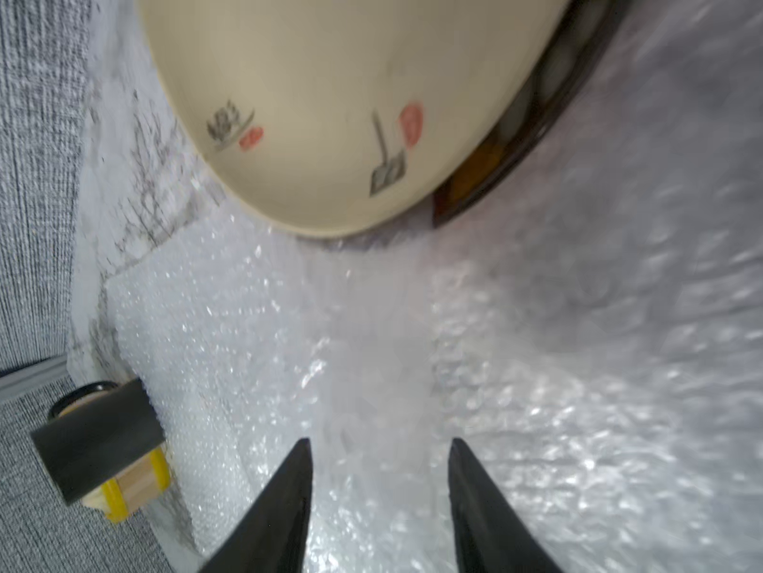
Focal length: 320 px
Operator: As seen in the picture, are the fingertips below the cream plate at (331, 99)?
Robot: yes
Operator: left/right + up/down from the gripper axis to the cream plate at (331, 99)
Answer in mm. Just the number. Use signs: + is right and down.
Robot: [-18, -90]
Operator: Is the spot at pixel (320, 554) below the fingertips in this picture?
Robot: yes
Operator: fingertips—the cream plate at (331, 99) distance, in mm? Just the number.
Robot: 108
